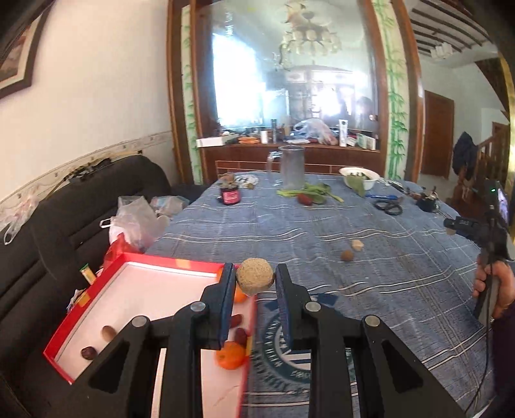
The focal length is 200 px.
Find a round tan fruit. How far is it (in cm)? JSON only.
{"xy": [254, 280], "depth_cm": 11.5}
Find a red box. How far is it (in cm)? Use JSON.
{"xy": [142, 258], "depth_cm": 31.8}
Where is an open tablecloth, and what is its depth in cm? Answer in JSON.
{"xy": [370, 289], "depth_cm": 25.9}
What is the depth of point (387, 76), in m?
0.74
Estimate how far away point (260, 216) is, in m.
0.49
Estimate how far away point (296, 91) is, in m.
1.10
